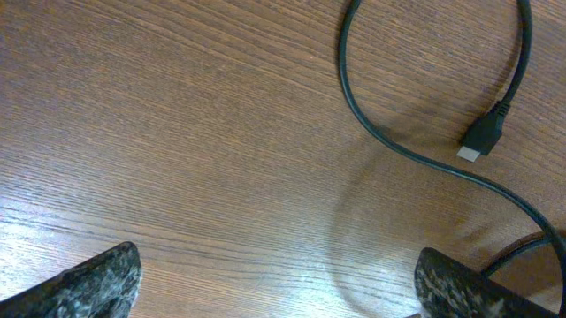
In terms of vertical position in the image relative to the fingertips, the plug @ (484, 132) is further up.
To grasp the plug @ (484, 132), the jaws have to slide right.
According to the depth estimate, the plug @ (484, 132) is 9.0 in from the camera.
